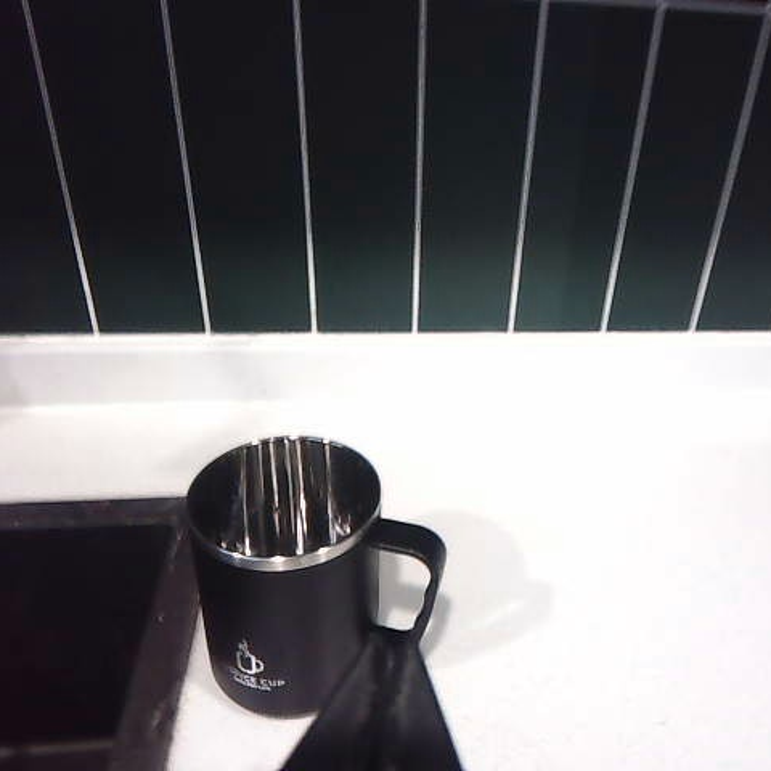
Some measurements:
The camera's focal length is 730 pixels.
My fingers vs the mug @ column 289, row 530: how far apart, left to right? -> left 0.086 m
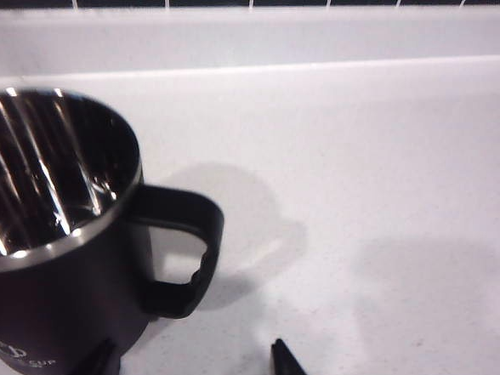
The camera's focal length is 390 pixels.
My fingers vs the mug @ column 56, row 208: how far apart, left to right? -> left 0.080 m
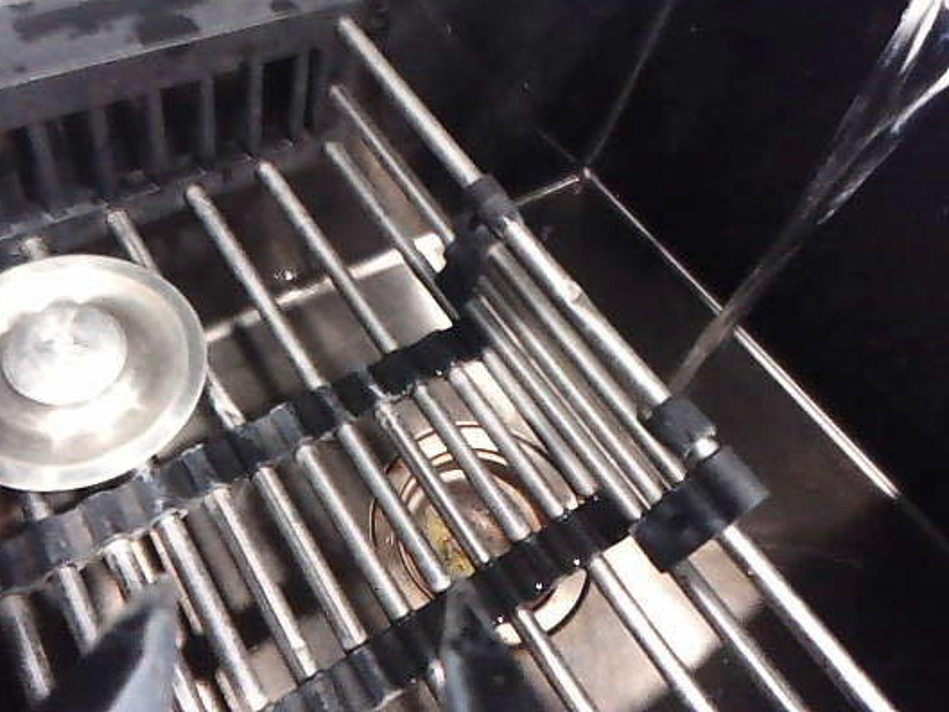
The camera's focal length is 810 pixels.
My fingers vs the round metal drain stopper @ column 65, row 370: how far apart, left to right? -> left 0.093 m
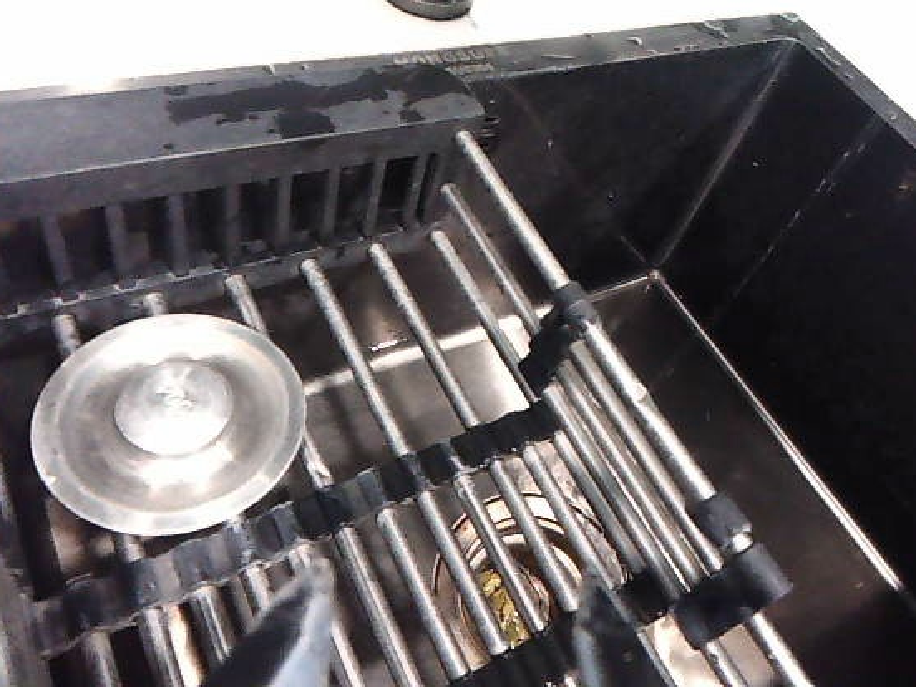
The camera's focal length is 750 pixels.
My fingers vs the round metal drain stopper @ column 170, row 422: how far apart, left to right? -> left 0.112 m
